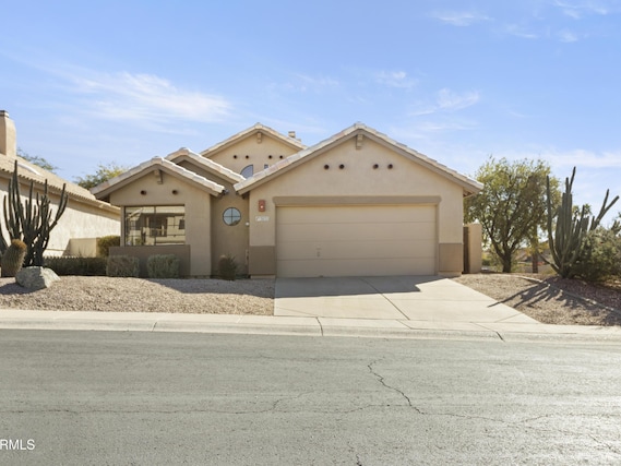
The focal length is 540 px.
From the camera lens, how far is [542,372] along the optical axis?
719cm

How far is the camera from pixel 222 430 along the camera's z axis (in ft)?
15.6

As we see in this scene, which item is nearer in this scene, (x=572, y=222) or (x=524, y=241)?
(x=572, y=222)

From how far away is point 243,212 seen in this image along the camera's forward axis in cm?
1895

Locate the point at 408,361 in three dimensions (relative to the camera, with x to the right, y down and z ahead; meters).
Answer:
(1.38, 1.81, 7.56)

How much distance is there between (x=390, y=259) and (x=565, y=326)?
738 cm

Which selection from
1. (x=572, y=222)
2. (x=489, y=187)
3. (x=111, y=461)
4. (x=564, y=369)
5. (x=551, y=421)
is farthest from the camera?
(x=489, y=187)

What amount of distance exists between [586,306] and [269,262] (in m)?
9.19

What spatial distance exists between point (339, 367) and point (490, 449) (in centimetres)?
284

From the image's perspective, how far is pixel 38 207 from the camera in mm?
15794

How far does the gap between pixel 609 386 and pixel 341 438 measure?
12.7 ft

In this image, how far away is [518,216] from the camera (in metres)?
28.7

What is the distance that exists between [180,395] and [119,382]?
891 millimetres

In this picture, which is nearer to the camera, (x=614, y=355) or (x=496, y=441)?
(x=496, y=441)

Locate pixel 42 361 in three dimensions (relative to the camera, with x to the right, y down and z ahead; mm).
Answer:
(-3473, 1666, 6902)

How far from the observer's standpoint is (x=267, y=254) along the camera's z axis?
1743 cm

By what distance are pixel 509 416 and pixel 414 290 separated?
9.73 m

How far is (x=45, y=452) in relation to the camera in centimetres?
421

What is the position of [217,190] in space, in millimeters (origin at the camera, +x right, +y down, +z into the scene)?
(-3124, -1434, 18019)

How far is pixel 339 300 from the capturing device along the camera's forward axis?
13351 millimetres

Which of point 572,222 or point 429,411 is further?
point 572,222

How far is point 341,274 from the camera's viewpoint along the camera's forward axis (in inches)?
702

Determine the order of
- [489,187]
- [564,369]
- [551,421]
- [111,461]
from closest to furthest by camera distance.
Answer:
[111,461]
[551,421]
[564,369]
[489,187]
